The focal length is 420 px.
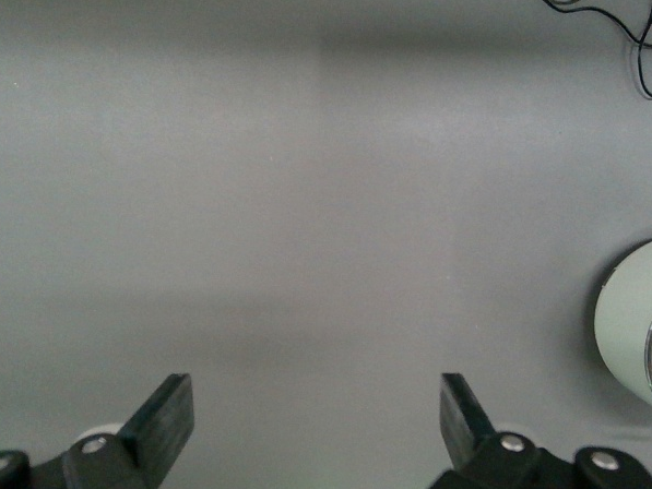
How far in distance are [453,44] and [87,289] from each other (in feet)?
2.156

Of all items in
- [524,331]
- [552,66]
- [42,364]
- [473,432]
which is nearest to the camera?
[473,432]

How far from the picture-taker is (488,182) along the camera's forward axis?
592 millimetres

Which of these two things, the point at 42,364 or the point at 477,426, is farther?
the point at 42,364

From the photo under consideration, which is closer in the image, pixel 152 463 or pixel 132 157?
pixel 152 463

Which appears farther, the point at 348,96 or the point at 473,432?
the point at 348,96

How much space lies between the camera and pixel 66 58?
617mm

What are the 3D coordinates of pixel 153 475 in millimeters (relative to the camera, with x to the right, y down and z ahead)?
(-51, 69, 126)

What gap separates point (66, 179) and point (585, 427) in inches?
34.63

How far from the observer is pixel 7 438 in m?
0.725

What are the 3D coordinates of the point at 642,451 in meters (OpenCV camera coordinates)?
(0.485, 0.317, 0.633)

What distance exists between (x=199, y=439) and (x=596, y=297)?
25.80 inches

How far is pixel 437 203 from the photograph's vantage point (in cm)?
60.3

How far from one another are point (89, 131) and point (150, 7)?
20.1 centimetres

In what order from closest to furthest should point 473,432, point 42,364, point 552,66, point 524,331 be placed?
point 473,432 → point 552,66 → point 524,331 → point 42,364

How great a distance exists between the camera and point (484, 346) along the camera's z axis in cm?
62.9

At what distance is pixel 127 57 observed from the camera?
1.997 feet

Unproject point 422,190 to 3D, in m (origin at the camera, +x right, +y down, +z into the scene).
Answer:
(0.138, -0.078, 0.602)

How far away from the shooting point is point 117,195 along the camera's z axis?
64.3 cm

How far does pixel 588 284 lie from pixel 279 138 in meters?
0.496

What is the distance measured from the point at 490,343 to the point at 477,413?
1.821 feet

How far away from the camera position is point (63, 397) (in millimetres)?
705

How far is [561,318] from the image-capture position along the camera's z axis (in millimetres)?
613
